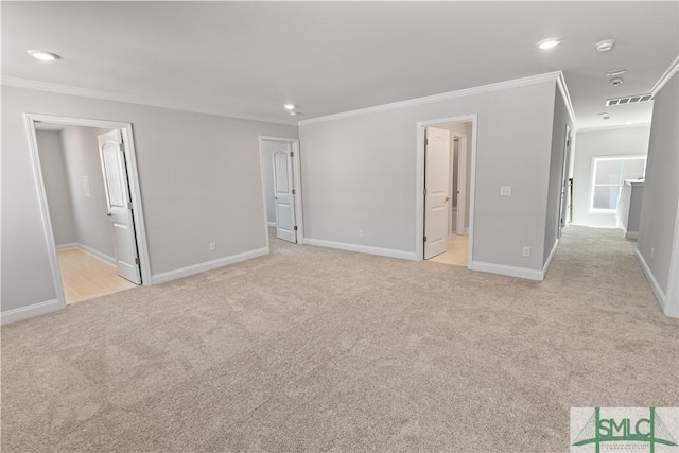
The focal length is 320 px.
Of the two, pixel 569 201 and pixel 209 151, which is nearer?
pixel 209 151

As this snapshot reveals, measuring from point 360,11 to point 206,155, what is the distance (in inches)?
136

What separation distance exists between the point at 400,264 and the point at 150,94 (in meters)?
4.08

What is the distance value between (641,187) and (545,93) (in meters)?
4.45

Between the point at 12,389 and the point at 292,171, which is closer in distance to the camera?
the point at 12,389

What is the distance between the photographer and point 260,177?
5512 mm

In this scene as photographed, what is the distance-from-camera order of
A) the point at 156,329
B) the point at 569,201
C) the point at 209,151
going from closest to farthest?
the point at 156,329 < the point at 209,151 < the point at 569,201

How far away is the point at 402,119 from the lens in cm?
483

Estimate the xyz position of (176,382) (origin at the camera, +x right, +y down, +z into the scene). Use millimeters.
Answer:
(-1141, 1093, 2207)

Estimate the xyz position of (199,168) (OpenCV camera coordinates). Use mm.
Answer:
(-2071, -866, 4676)

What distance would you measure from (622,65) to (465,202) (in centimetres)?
382

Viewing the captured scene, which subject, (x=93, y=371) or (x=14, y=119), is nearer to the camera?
(x=93, y=371)

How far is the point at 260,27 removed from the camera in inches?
89.0

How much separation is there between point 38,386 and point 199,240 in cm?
271

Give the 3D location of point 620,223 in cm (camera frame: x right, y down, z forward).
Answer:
(666, -8, 748)

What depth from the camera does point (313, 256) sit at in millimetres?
5535

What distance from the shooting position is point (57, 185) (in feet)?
20.7

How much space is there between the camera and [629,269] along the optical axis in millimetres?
4336

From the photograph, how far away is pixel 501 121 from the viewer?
12.9ft

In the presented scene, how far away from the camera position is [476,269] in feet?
14.5

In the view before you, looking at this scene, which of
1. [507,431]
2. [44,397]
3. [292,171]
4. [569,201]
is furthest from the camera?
[569,201]

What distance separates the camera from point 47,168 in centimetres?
615

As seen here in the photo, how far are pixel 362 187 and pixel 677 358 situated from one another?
163 inches
